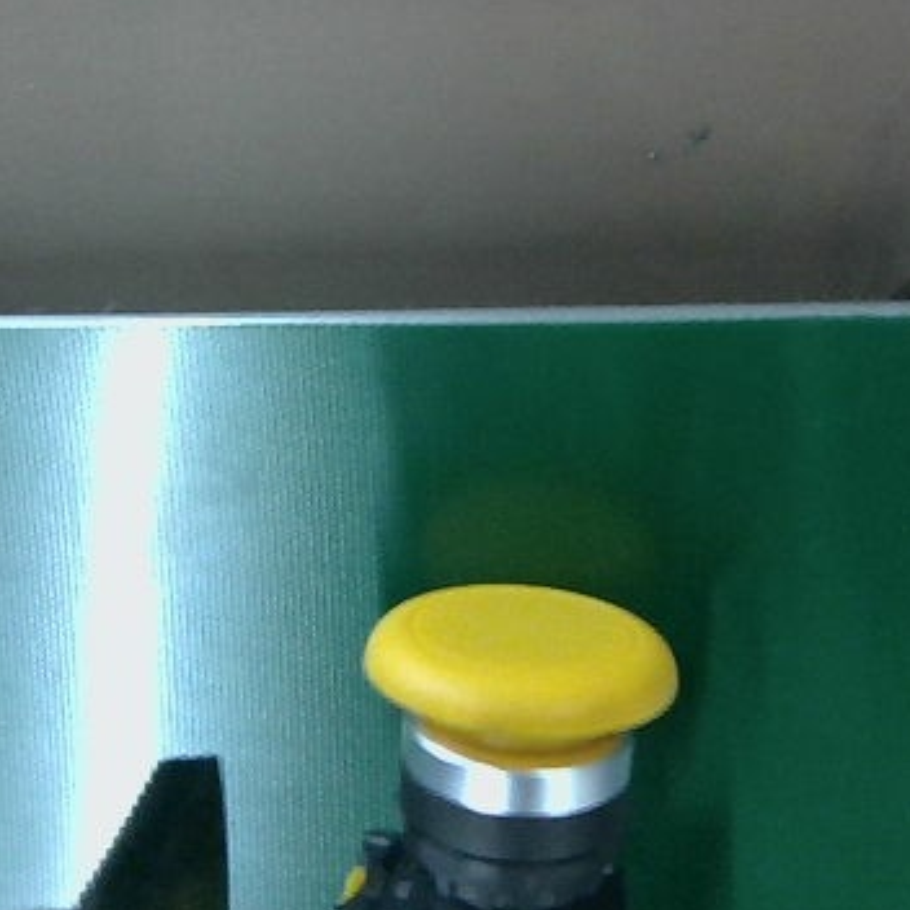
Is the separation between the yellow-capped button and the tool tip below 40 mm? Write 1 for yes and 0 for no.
1

